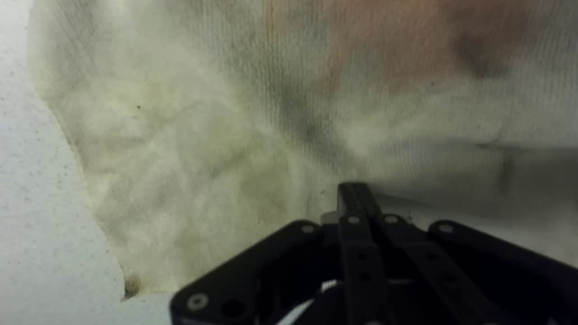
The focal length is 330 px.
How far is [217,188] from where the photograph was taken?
189mm

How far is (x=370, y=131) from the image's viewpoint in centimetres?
15.7

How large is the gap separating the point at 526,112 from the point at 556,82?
1.5cm

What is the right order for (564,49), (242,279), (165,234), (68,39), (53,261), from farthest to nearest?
(53,261)
(165,234)
(68,39)
(564,49)
(242,279)

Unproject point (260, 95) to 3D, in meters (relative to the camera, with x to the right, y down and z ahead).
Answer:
(-0.014, -0.031, 0.155)

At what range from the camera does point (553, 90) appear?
13.8 centimetres

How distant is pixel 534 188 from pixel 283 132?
126 millimetres

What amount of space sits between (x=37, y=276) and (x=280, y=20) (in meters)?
0.280

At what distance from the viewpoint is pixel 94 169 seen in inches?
7.68

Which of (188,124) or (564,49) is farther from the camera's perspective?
(188,124)

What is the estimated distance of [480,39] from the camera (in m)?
0.134

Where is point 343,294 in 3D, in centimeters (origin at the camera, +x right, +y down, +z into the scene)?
(1.4, 3.4, 8.6)

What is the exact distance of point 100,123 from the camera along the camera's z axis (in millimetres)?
179

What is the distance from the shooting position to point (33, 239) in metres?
0.245

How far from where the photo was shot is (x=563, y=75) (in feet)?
0.443

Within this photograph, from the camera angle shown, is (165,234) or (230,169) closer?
(230,169)

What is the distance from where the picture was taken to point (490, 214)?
0.558ft

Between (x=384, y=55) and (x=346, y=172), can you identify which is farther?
(x=346, y=172)

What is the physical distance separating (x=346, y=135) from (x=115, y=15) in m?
0.121

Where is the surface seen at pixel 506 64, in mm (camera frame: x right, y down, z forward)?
(90, -41, 138)

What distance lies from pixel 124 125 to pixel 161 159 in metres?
0.026

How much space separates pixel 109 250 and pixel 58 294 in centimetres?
8.4

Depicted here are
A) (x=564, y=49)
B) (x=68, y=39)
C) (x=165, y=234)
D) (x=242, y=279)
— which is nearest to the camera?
(x=242, y=279)
